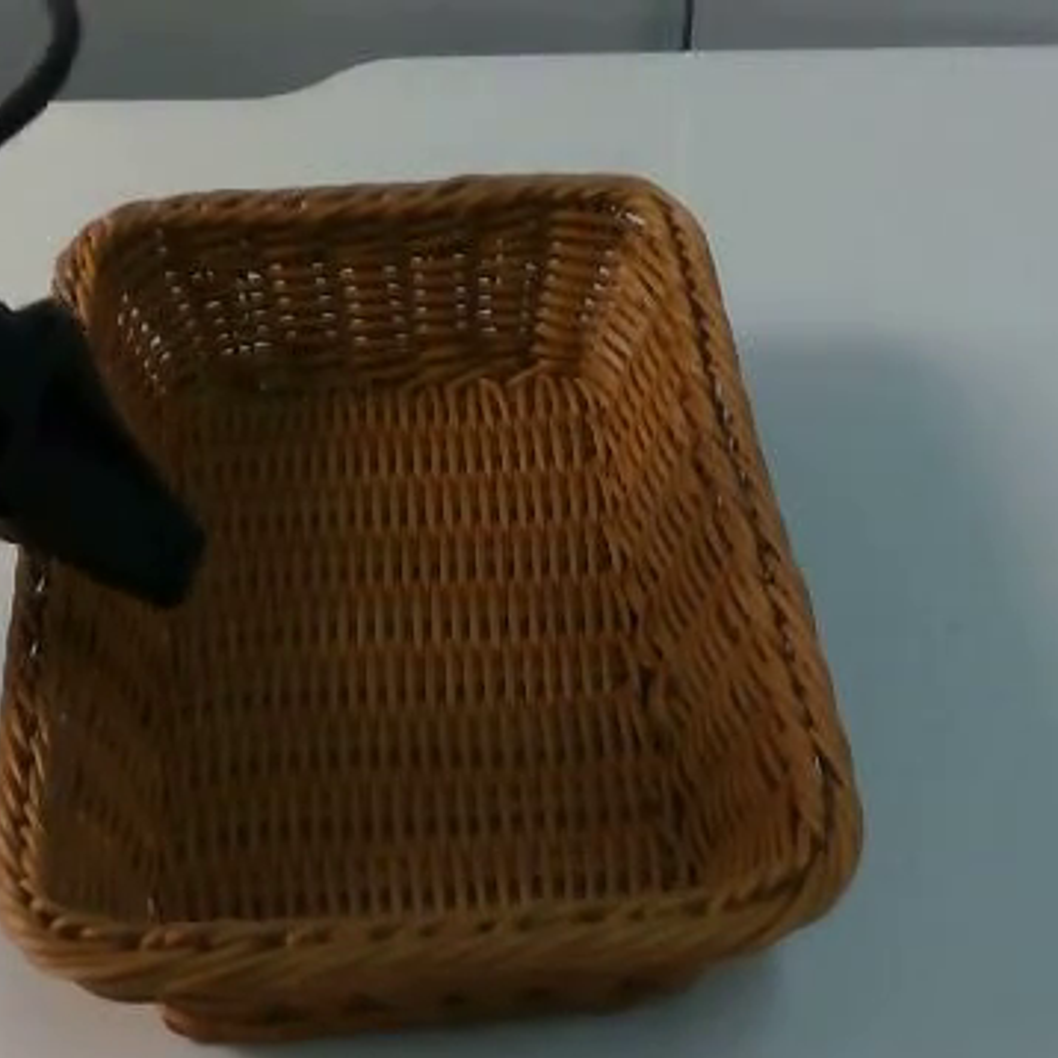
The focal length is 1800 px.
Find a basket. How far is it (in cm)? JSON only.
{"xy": [477, 740], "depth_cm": 50.6}
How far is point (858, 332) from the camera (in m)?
0.62
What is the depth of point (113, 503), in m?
0.42
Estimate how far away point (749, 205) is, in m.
0.67
